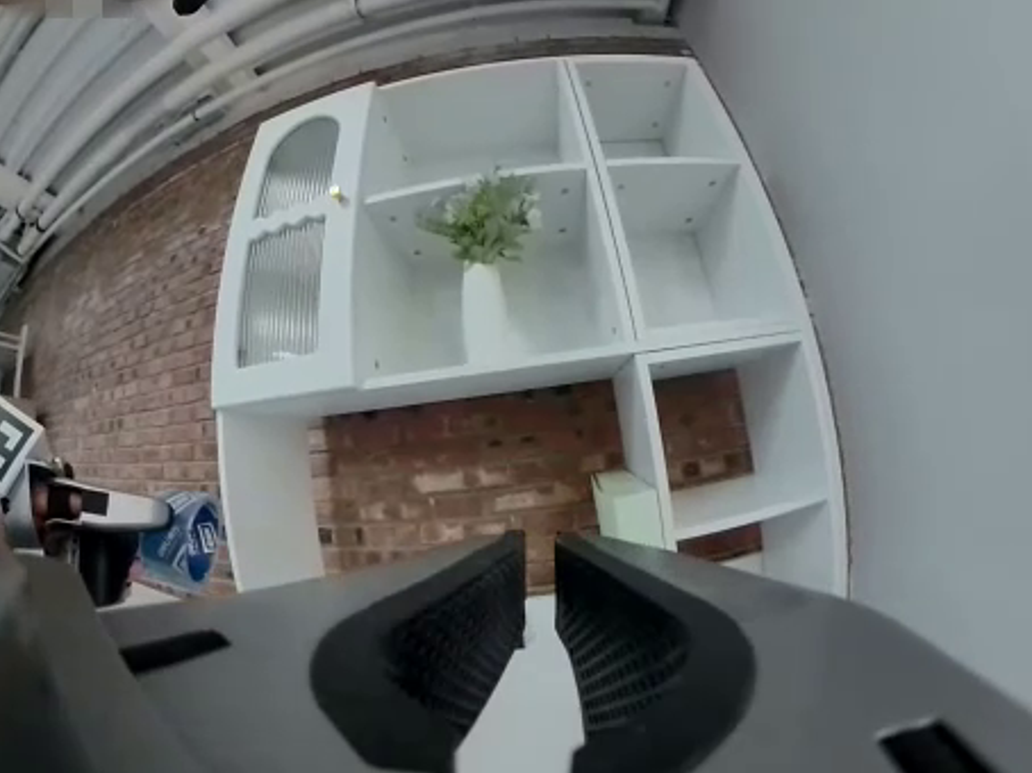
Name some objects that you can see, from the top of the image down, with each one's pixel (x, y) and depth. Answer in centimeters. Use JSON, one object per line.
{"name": "green plant", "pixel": [485, 221], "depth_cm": 50.9}
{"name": "white shelf cabinet", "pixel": [660, 251], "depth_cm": 77.0}
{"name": "white vase", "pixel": [483, 287], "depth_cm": 55.5}

